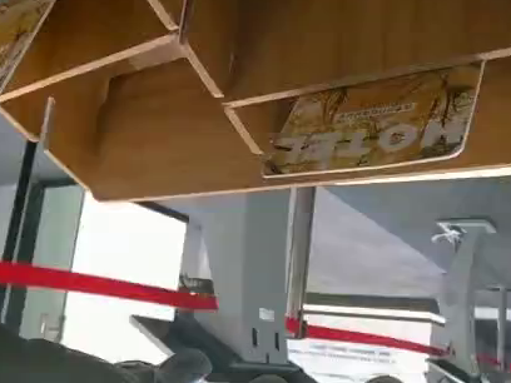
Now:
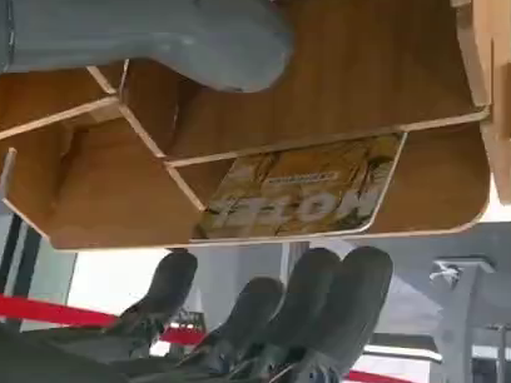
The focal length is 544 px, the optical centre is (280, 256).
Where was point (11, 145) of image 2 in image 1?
[51, 95]
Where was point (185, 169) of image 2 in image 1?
[243, 110]
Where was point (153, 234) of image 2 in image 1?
[203, 181]
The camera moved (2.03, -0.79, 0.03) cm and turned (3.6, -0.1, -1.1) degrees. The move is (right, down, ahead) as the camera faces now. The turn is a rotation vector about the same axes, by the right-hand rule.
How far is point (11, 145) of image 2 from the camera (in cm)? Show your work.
Same point in image 1: (51, 95)
Lens distortion: small
Without the rotation = (51, 95) rotated by (-3.6, 0.1, 1.1) degrees = (59, 127)
Shift in x = 59 - 11 = 48 px
Pixels from centre = 59 - 280 = -221 px
Depth = (focal length * move right - pixels from centre * move ahead) / shift = (544 * 2.03 - (-221) * 0.03) / 48 = (1104.32 - (-6.63)) / 48 = 1110.95 / 48 = 23.1 cm
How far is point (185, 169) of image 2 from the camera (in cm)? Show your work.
Same point in image 1: (243, 110)
Lens distortion: small
Without the rotation = (243, 110) rotated by (-3.6, 0.1, 1.1) degrees = (247, 145)
Shift in x = 247 - 185 = 62 px
Pixels from centre = 247 - 280 = -33 px
Depth = (focal length * move right - pixels from centre * move ahead) / shift = (544 * 2.03 - (-33) * 0.03) / 62 = (1104.32 - (-0.99)) / 62 = 1105.31 / 62 = 17.8 cm
